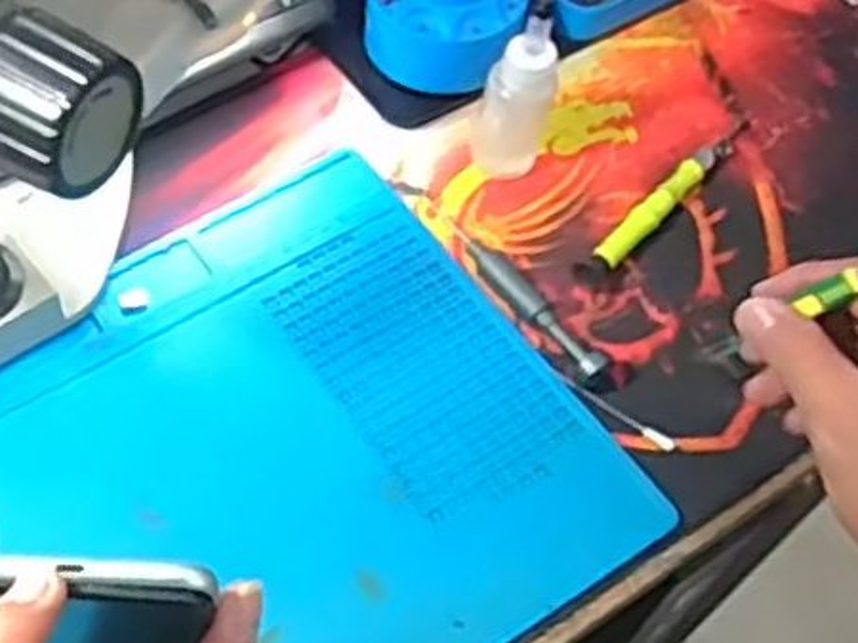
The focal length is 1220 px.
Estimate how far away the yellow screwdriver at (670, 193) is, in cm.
55.9
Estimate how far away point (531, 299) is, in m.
0.531
